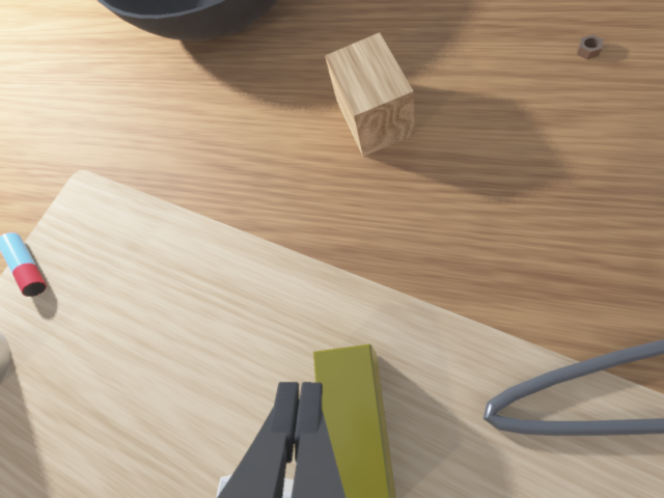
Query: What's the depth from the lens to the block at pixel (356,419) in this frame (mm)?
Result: 195 mm, roughly.
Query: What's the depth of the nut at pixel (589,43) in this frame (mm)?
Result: 281 mm, roughly.
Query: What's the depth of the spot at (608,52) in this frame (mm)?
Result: 279 mm, roughly.
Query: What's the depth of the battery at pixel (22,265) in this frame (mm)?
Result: 287 mm, roughly.
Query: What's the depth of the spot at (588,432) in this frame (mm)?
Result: 197 mm, roughly.
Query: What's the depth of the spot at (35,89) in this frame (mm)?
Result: 374 mm, roughly.
